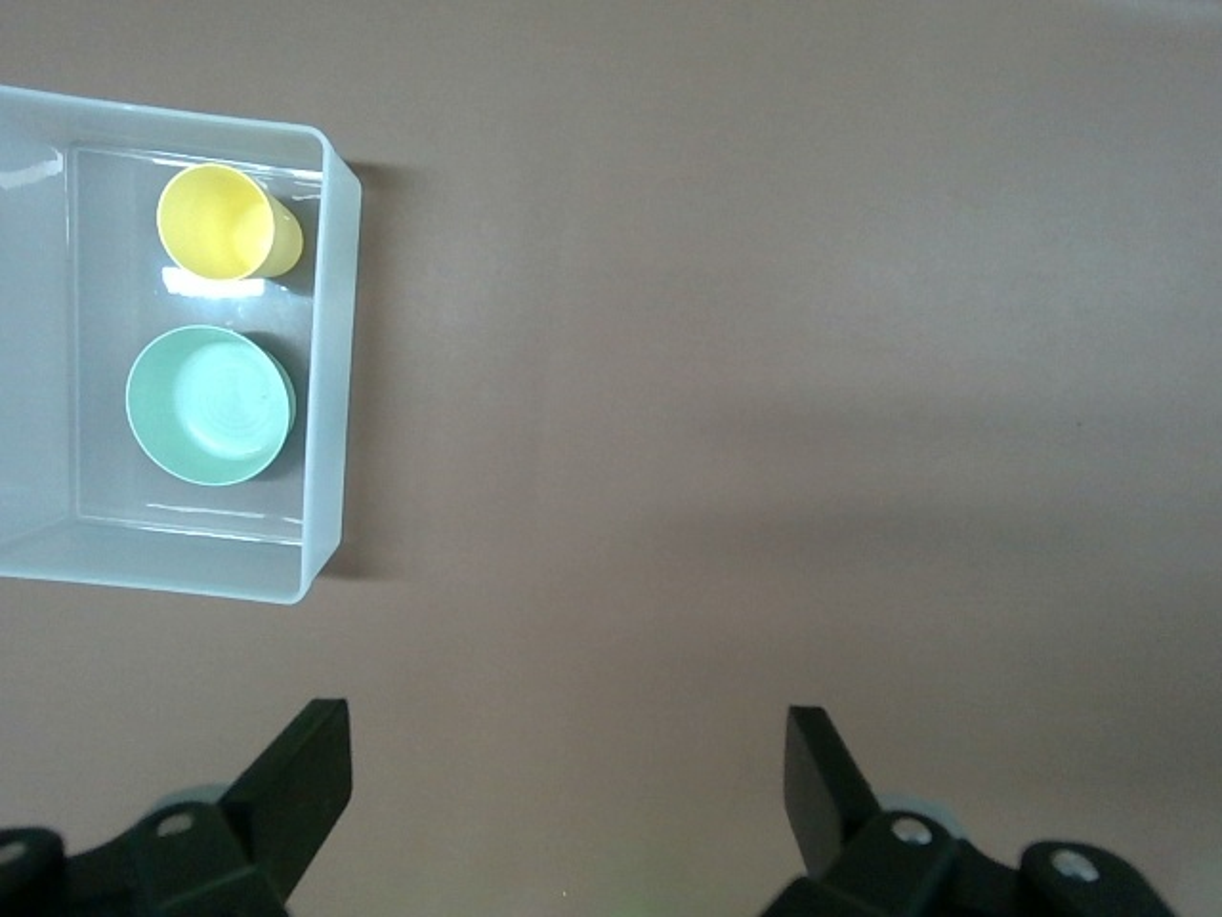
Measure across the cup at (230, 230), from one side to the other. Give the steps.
Physical size ≈ 8.1 cm
Edge pixels: (230, 167), (230, 279)
Size in pixels = 279 - 167 = 112 px
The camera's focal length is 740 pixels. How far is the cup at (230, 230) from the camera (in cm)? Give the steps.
Depth = focal length · physical size / size in pixels = 740 · 8.1 / 112 = 53.5 cm
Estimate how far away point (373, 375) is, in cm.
59.4
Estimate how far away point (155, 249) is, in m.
0.57
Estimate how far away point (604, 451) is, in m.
0.61
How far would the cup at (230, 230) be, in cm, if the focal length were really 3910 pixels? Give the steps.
Depth = focal length · physical size / size in pixels = 3910 · 8.1 / 112 = 282.8 cm
